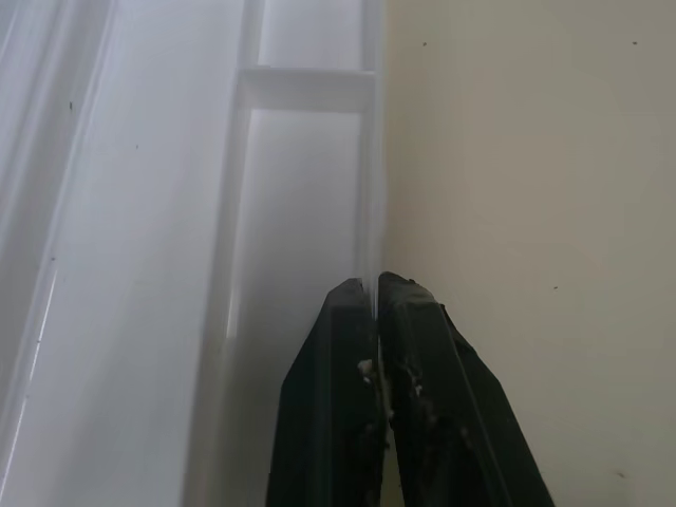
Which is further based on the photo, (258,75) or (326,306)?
(258,75)

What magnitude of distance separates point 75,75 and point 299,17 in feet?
0.218

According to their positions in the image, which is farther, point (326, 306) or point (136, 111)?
point (136, 111)

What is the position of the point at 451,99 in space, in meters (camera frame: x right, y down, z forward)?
(0.030, -0.042, 0.111)

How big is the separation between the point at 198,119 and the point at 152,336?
0.197 ft

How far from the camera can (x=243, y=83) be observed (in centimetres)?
11.9

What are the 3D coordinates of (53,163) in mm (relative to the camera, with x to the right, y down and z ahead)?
(-75, -25, 109)

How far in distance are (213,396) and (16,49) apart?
10.4 centimetres

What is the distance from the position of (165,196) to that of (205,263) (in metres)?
0.022

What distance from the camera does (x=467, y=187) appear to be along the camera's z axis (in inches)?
4.16

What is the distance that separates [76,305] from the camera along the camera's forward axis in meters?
0.101

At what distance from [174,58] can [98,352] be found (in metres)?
0.084

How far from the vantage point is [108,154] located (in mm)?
113

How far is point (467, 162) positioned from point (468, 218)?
0.050 feet

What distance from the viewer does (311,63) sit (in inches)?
4.81

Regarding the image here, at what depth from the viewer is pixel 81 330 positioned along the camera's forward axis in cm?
9.9

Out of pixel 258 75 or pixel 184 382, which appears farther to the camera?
pixel 258 75

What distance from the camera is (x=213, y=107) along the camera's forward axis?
117 millimetres

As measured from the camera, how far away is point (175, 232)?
106mm

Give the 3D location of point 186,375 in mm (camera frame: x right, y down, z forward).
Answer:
(-35, 27, 95)

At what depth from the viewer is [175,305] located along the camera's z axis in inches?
3.95
